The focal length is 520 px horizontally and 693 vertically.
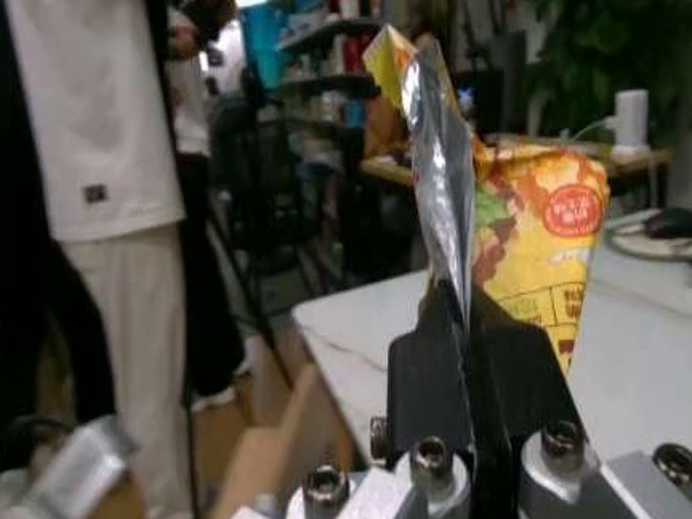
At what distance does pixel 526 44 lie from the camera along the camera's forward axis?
3.201 metres

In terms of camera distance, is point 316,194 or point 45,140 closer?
point 45,140

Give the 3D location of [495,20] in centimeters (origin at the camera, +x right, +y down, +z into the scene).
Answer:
(103.0, -122.3, 354.3)

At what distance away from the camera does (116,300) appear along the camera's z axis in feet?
4.274

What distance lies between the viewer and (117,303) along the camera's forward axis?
4.277 ft

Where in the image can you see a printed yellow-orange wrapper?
[511, 218]

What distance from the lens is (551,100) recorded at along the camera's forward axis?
111.45 inches

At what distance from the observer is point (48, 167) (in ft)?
4.195

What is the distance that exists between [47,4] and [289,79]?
10.183 feet

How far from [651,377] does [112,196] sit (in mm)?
1149

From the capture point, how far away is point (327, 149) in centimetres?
361.1

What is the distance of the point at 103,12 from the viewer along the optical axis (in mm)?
1219

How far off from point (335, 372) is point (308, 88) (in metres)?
3.376

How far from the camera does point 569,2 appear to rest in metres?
2.593

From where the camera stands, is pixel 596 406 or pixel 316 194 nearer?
pixel 596 406

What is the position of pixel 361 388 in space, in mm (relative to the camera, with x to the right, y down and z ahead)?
(19, 113, 606)

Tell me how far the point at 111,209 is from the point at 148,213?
0.078 metres

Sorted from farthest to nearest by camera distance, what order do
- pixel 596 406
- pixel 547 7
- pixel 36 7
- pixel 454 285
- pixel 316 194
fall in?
pixel 316 194 > pixel 547 7 > pixel 36 7 > pixel 596 406 > pixel 454 285
